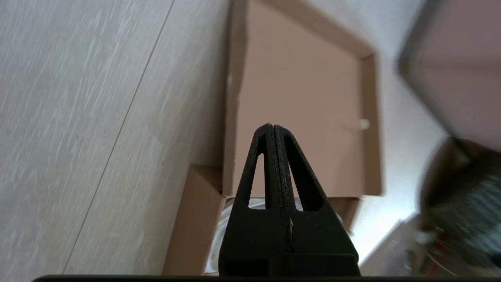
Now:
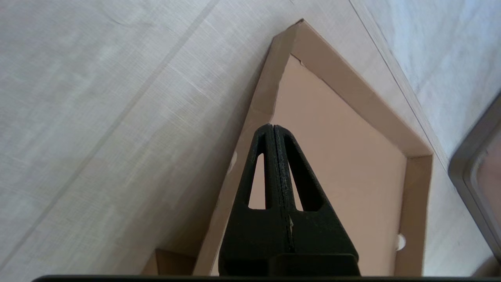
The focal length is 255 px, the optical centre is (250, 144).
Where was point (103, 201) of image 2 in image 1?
[164, 132]
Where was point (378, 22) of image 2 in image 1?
out of view
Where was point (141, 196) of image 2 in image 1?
[186, 124]
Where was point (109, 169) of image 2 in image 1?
[161, 111]
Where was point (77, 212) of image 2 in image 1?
[151, 141]
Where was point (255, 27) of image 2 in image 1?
out of view
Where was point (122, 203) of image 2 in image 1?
[175, 132]
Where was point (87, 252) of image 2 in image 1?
[163, 166]
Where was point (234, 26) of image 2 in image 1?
out of view
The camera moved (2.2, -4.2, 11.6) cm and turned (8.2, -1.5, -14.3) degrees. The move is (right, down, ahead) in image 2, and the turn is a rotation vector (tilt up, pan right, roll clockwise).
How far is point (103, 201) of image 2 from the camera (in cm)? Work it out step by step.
Match in image 1: (164, 132)
Lens distortion: small
With the camera's turn undone = (164, 132) rotated by (-8.2, 1.5, 14.3) degrees = (173, 148)
Disparity in x = 173 − 103 = 70 px
Pixels from centre = 173 − 250 = -77 px
Depth = (focal length × move right − pixels from centre × move ahead) / disparity = (255 × 2.2 − (-77) × 11.6) / 70 = (561 − (-893.2)) / 70 = 1454.2 / 70 = 20.8 cm
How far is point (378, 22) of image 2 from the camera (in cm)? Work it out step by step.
Match in image 1: out of view, so can't triangulate
Depth ≈ 31.1 cm
